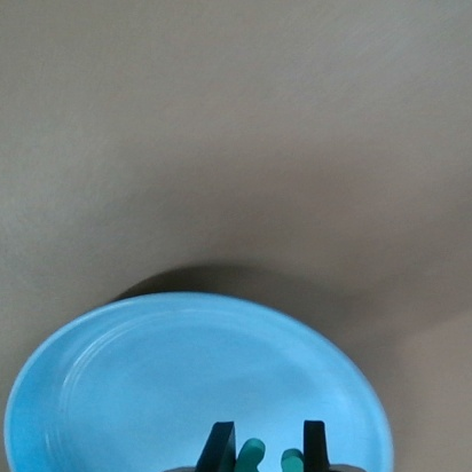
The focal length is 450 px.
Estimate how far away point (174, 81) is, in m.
0.186
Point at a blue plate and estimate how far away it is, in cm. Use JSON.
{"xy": [116, 403], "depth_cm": 23.7}
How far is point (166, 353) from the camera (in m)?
0.226
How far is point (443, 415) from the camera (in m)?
0.251
